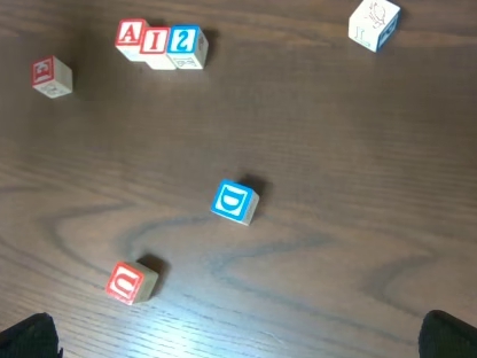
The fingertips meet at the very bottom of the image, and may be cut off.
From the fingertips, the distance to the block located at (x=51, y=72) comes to 39 cm.
